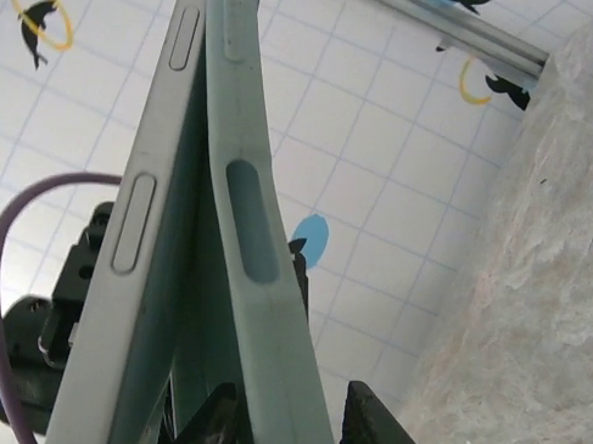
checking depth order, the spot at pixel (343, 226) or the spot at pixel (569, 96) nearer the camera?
The spot at pixel (569, 96)
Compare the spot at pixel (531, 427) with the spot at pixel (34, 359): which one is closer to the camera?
The spot at pixel (34, 359)
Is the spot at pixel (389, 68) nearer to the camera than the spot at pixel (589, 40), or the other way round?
The spot at pixel (589, 40)
